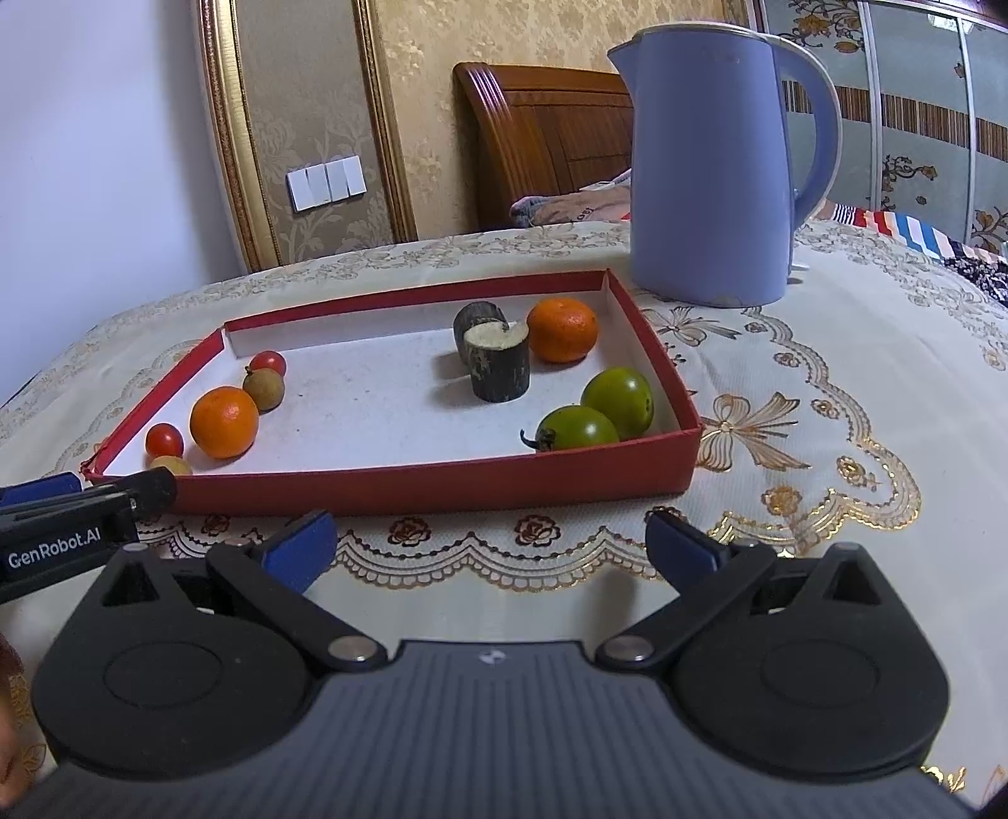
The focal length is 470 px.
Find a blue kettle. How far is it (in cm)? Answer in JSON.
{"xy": [715, 206], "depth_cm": 30.9}
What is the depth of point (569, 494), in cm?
18.4
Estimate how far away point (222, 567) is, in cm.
7.3
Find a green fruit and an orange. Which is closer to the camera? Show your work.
Green fruit: pixel (621, 394), depth ≈ 20.5 cm
Orange: pixel (225, 416), depth ≈ 23.5 cm
Comparison: 20.5 < 23.5
Closer: green fruit
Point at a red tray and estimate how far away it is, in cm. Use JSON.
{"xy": [379, 424], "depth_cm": 25.7}
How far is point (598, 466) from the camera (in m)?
0.174
